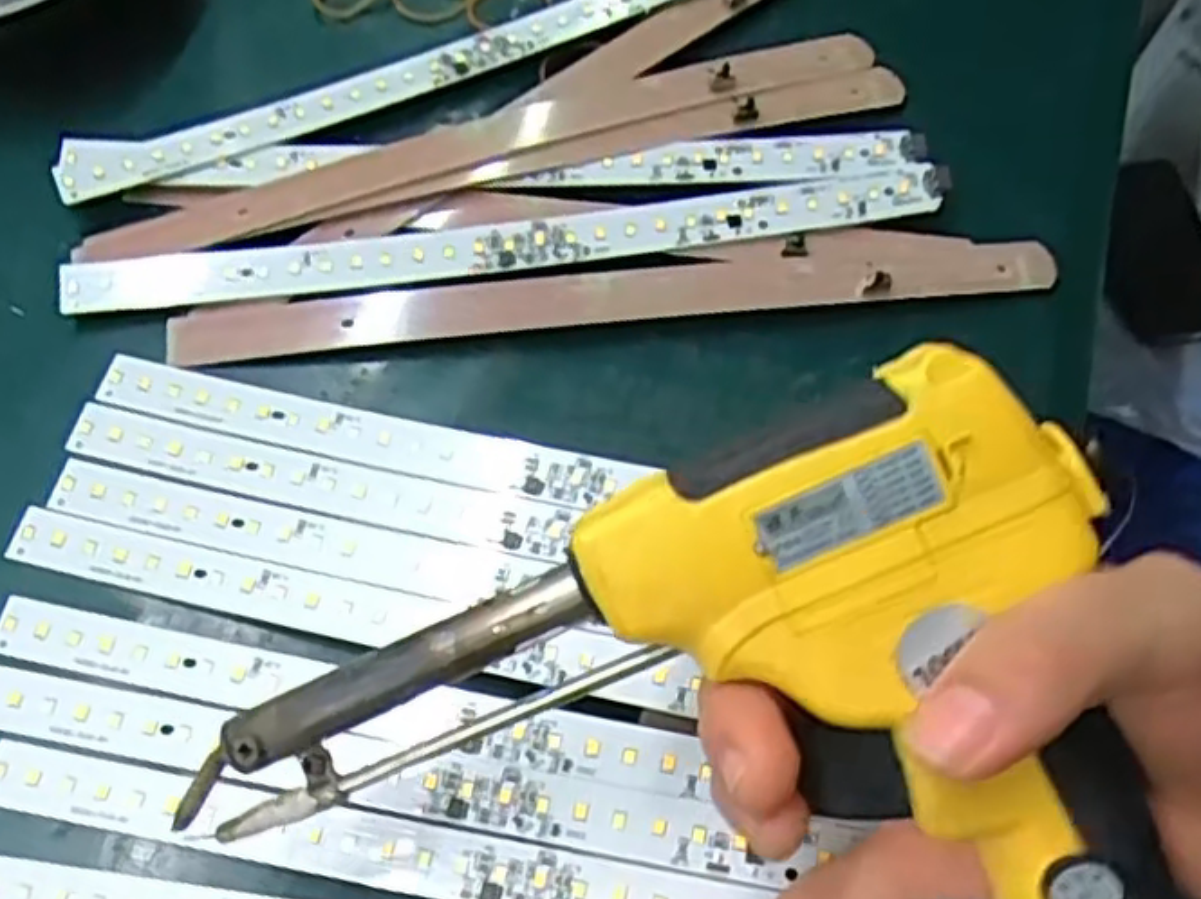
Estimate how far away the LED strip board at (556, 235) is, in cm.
34.8
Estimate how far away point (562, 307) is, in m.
0.34
